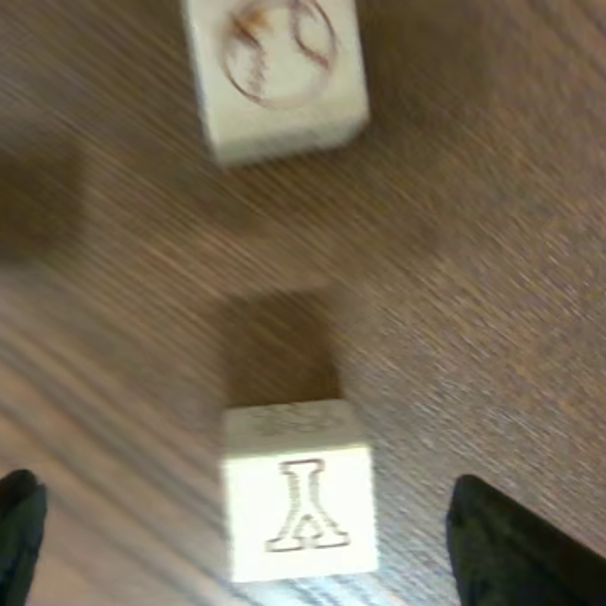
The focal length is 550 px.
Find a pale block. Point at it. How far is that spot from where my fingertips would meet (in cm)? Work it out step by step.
Where the fingertips would meet: pixel (241, 501), depth: about 9.5 cm
Pale block: pixel (275, 47), depth: about 10.4 cm
Forward = object depth - fingertip depth = 10.4 - 9.5 = 0.9 cm
Right of the fingertips: about 0.6 cm
Down from the fingertips: about -8.3 cm
Straight-line distance = sqrt(forward^2 + right^2 + down^2) = sqrt(0.9^2 + 0.6^2 + (-8.3)^2) = 8.4 cm
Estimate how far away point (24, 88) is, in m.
0.134
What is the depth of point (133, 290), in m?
0.140
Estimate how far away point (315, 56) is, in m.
0.104
